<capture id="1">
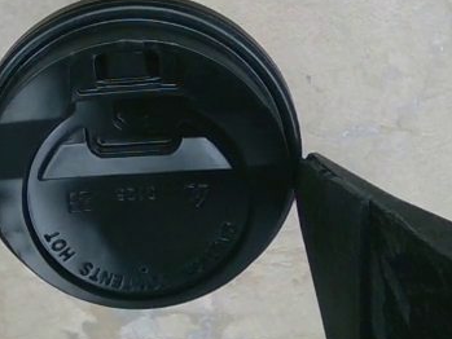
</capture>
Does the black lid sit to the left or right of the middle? left
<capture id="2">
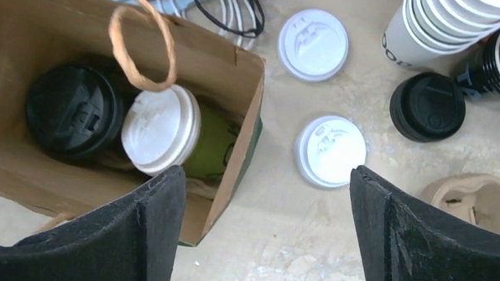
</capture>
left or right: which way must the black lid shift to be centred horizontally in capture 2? right
